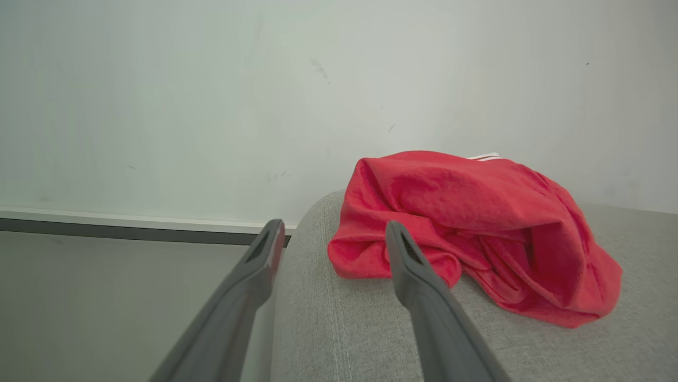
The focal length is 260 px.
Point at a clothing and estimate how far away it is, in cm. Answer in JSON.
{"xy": [493, 220], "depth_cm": 15.6}
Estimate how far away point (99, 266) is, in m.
0.522
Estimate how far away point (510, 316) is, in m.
0.173
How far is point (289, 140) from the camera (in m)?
0.511
